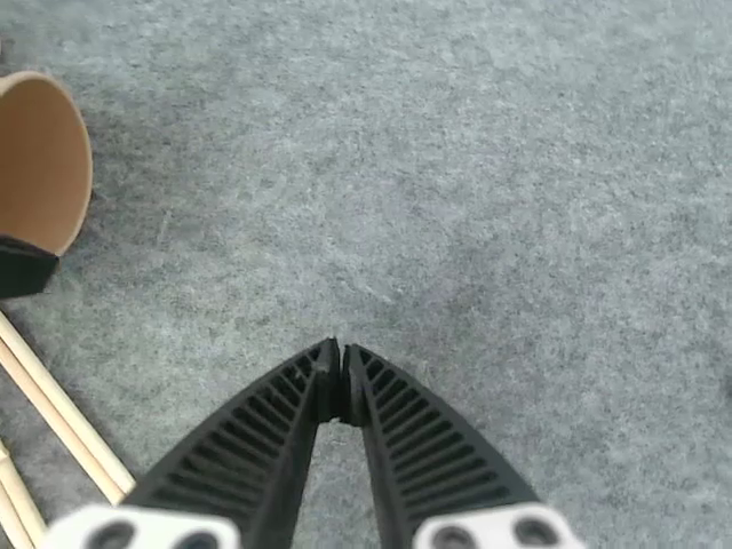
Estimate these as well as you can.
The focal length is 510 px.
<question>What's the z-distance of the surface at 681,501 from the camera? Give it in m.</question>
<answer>That's 0.224 m.</answer>
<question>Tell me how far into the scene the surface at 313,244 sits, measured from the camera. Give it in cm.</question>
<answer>Roughly 24.7 cm.</answer>
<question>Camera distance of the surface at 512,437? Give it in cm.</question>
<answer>Around 22.5 cm.</answer>
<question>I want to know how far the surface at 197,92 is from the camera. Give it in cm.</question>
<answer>It's roughly 27.2 cm from the lens.</answer>
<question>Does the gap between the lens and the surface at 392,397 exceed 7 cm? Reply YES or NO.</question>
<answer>YES</answer>
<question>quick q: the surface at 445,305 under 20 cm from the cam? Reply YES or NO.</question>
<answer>NO</answer>
